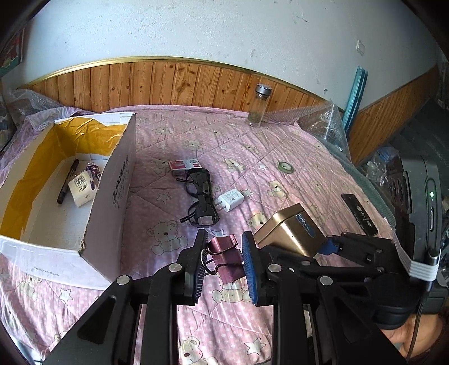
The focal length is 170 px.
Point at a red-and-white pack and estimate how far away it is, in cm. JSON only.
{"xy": [185, 165], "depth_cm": 37.2}
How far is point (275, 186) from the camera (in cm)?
41.8
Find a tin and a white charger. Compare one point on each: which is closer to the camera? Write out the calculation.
Tin: at (289, 233), depth ~ 13.0 cm
White charger: at (230, 200), depth ~ 32.1 cm
Comparison: 13.0 < 32.1
Closer: tin
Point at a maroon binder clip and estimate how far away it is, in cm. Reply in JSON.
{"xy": [227, 260], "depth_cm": 10.7}
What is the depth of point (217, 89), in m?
0.648
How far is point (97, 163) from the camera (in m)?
0.330
